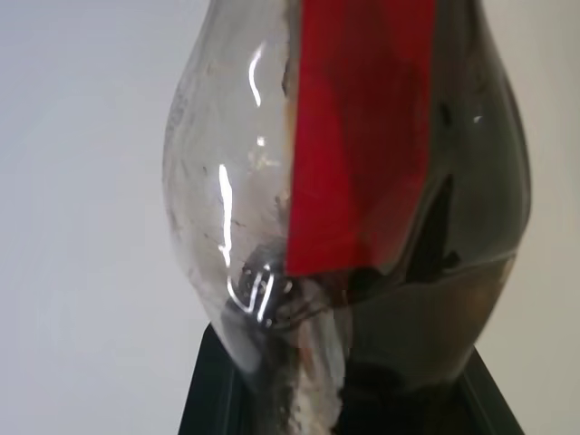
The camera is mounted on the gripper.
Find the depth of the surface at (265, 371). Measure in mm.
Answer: It's about 69 millimetres away.
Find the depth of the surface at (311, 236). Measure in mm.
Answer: It's about 92 millimetres away.
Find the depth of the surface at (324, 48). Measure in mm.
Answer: It's about 116 millimetres away.
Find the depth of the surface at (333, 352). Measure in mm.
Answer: It's about 72 millimetres away.
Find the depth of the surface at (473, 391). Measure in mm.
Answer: It's about 69 millimetres away.
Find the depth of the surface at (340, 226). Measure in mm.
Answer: It's about 100 millimetres away.
